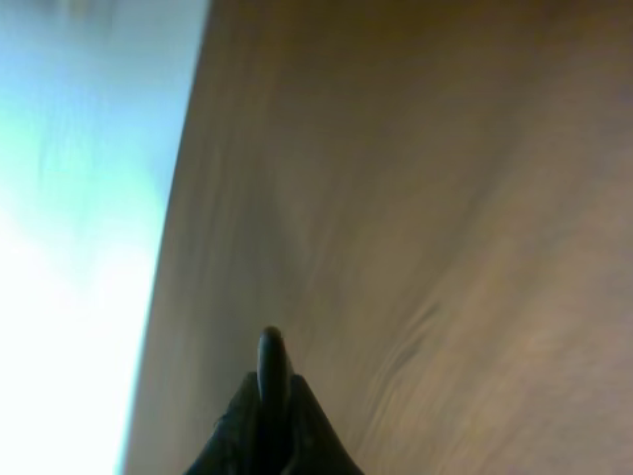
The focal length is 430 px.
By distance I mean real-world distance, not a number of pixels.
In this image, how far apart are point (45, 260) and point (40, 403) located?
0.807 ft

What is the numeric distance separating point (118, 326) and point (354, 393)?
1.343ft

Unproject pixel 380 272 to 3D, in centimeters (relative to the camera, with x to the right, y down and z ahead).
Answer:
(6.5, 3.6, 45.0)

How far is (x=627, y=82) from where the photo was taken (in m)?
0.32

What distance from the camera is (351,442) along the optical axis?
49.4 cm

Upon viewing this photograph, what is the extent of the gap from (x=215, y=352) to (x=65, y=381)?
9.79 inches

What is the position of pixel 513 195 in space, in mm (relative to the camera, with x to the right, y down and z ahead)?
(163, -35, 373)

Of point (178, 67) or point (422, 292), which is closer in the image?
point (422, 292)

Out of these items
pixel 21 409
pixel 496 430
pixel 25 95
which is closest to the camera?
pixel 496 430

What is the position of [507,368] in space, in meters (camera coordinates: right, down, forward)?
(0.166, 0.115, 0.390)

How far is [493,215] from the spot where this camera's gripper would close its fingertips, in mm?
335

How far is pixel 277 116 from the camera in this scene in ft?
1.66

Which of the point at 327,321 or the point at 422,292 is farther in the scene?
the point at 327,321

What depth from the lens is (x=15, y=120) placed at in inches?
17.03

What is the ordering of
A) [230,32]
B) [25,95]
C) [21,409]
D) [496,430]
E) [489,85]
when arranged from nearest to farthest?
[489,85] < [496,430] < [25,95] < [230,32] < [21,409]

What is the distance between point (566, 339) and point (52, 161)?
557 millimetres

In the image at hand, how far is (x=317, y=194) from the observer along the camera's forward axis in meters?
0.48

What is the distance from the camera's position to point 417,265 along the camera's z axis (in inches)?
16.82

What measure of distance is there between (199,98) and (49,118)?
0.640 ft

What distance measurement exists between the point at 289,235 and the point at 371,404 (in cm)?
21.0

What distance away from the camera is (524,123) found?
0.36m

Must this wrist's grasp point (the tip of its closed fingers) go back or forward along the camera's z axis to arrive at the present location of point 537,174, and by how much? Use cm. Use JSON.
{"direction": "forward", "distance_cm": 26.7}

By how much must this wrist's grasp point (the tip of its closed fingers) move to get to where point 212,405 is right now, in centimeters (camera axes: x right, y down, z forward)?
(-14.7, 21.8, 53.7)

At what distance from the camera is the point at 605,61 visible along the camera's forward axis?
0.33 meters

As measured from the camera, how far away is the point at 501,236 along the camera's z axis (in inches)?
15.02

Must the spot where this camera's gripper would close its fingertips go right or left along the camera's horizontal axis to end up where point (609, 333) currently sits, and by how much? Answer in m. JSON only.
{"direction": "right", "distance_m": 0.231}

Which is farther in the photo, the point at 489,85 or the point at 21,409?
the point at 21,409
